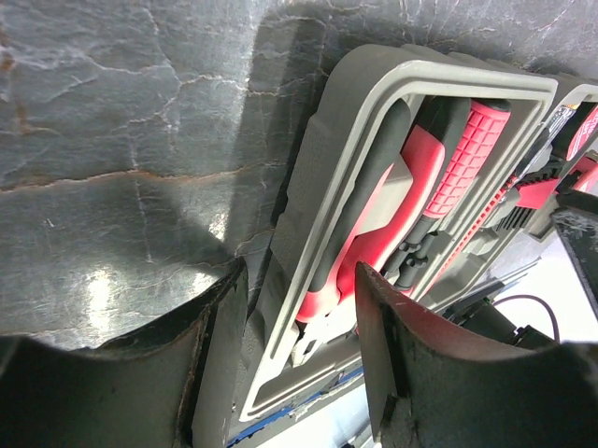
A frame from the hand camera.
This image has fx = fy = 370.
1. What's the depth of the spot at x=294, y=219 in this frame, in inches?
About 4.5 in
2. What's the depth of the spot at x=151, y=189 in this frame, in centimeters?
About 9.9 cm
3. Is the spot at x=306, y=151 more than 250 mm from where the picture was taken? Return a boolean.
False
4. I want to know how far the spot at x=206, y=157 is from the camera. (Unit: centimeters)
About 10.3 cm
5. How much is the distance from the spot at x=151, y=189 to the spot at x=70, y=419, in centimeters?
About 6.8 cm
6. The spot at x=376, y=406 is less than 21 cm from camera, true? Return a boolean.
True
